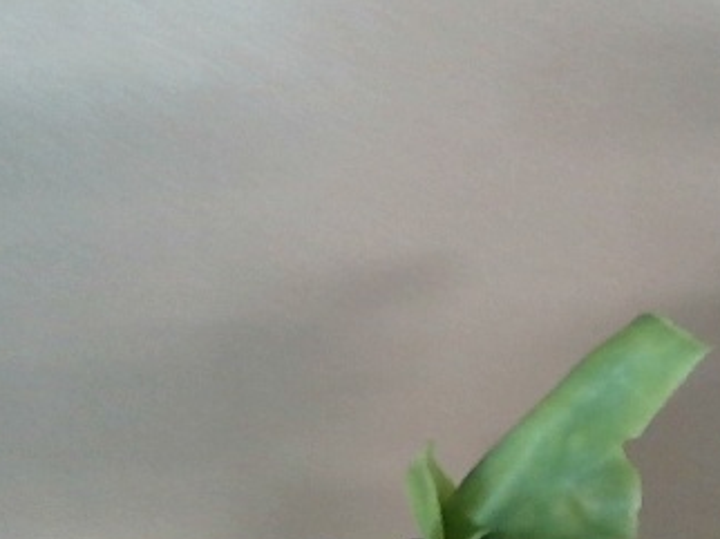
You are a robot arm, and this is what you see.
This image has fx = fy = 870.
farther from lens, point (506, 473) or point (68, 182):
point (68, 182)
direct distance point (506, 473)–point (103, 435):
0.191m
distance camera to point (642, 43):
0.240m
more remote of point (390, 121) and point (43, 435):
point (43, 435)
depth reading for point (1, 148):
0.287m
point (68, 182) distance from point (1, 148):
0.022m
measured distance point (390, 121) to point (642, 43):
0.077m
